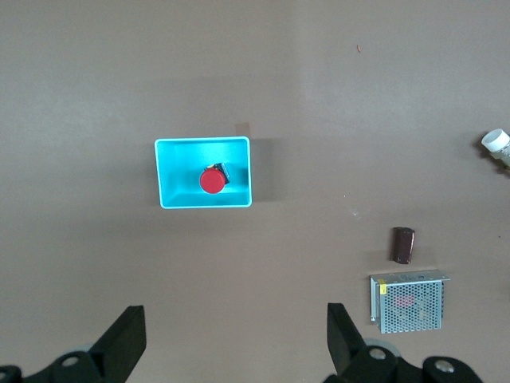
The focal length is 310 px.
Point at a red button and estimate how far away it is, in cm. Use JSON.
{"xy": [211, 179], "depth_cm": 46.7}
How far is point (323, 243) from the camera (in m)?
0.566
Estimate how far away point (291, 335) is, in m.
0.606
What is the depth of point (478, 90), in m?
0.506
